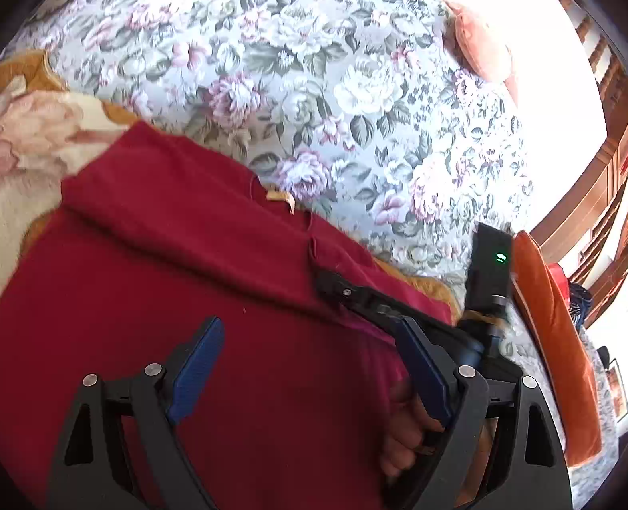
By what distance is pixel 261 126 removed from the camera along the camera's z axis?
0.303m

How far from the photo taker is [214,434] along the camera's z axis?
0.090m

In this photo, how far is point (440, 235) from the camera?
457mm

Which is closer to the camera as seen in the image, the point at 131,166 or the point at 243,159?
the point at 131,166

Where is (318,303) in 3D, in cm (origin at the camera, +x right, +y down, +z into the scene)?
(0.4, 4.2, 20.9)

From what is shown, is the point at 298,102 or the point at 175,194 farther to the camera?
the point at 298,102

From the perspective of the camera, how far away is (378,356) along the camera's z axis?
21.9 centimetres

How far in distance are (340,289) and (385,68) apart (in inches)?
14.93

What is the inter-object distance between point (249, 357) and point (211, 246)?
91 mm

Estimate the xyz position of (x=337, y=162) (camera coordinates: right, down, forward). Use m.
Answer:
(0.036, -0.140, 0.355)

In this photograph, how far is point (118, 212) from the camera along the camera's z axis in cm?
13.1

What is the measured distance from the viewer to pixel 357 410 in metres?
0.159

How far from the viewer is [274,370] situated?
0.468 ft

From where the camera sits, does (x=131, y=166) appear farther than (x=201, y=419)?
Yes

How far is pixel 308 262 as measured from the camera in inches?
9.65

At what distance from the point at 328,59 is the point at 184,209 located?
12.50 inches

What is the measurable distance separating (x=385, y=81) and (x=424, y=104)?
0.297 feet
